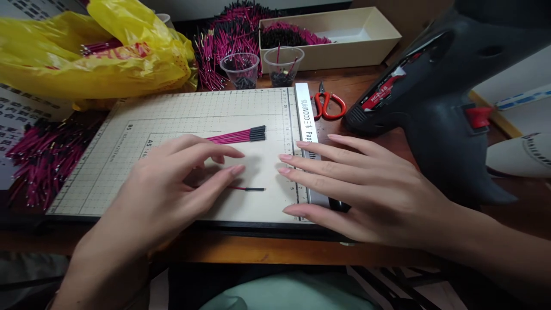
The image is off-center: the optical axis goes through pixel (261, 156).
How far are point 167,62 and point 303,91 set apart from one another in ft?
0.65

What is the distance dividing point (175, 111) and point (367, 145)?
0.26 m

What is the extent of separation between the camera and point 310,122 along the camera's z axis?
16.7cm

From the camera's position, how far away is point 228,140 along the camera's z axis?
0.17 m

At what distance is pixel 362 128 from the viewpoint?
7.43 inches

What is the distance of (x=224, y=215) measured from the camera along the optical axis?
0.454ft

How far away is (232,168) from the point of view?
130 millimetres

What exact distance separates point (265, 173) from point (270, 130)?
76mm

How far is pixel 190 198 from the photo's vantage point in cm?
10.2

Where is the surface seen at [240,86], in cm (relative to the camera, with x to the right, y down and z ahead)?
(-4.0, -17.4, 25.2)

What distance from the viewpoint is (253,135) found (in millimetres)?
172

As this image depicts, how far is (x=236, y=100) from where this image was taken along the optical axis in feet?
0.67

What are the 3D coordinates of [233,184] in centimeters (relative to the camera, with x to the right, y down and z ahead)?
(-3.2, 4.2, 15.0)

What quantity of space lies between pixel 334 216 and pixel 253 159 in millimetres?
104

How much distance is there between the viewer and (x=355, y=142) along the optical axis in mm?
127

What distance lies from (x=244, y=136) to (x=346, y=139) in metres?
0.12

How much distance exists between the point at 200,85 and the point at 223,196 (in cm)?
30.9

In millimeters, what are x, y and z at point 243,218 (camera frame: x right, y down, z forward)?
(-19, 84, 136)
